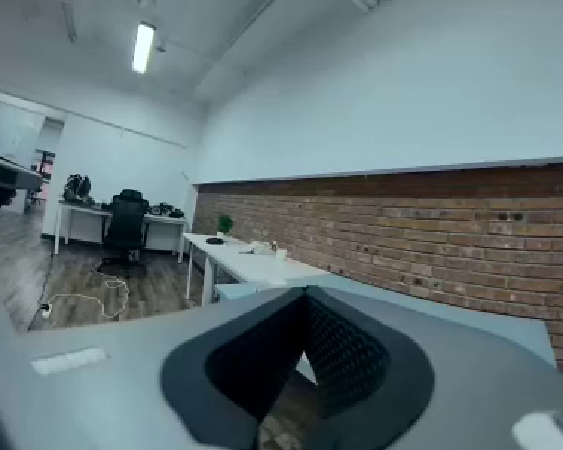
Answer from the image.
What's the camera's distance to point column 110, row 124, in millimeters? 2916
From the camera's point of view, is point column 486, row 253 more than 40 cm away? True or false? true
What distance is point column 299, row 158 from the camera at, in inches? 62.4
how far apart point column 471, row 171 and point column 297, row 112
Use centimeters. 129.9
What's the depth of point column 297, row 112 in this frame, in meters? 1.625
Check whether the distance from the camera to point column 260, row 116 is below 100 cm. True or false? false
